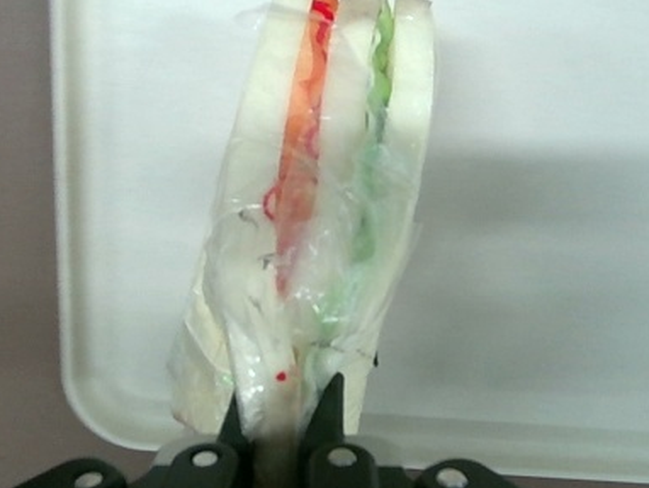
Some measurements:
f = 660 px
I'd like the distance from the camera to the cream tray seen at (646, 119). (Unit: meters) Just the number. 0.254
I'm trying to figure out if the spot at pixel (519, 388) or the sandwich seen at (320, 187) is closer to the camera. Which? sandwich seen at (320, 187)
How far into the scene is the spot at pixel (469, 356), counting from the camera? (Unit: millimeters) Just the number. 287
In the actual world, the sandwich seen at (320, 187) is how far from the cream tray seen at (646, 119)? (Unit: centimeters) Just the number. 17.2
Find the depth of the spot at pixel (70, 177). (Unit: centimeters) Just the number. 26.8
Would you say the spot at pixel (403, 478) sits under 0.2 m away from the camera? yep
